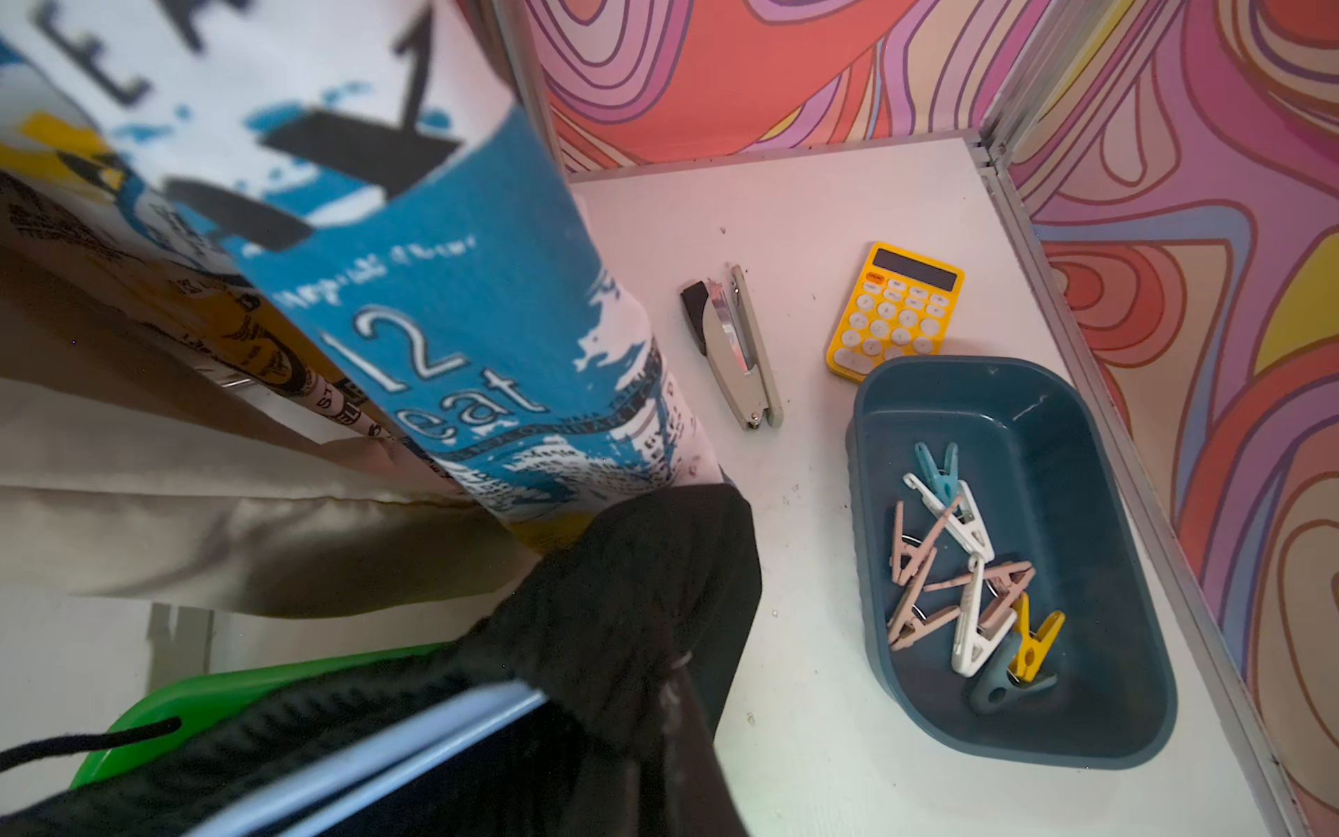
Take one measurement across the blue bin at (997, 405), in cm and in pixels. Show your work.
Physical size ~ 17.4 cm
Opposite edges: (860, 579), (1135, 550)
Size in the image = sqrt((1135 - 860)**2 + (579 - 550)**2) = 277 px
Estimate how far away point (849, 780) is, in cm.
32.2
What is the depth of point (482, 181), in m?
0.06
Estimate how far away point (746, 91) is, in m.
0.51
